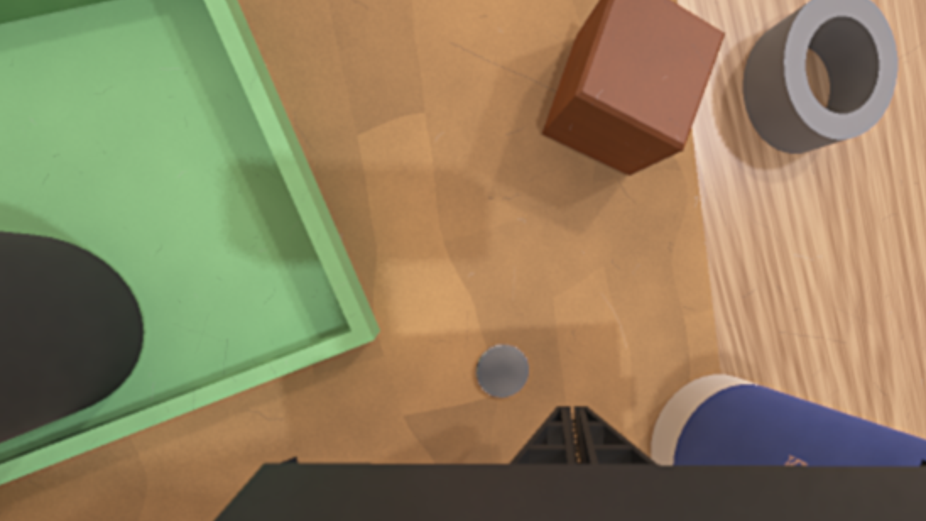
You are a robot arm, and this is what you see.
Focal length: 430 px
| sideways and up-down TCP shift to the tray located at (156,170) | 0.115 m left; 0.064 m up |
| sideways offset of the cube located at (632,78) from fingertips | 0.015 m right |
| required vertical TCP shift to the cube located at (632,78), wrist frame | 0.087 m up |
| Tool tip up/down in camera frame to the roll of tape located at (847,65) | up |
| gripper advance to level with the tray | 0.019 m |
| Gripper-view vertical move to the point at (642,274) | up |
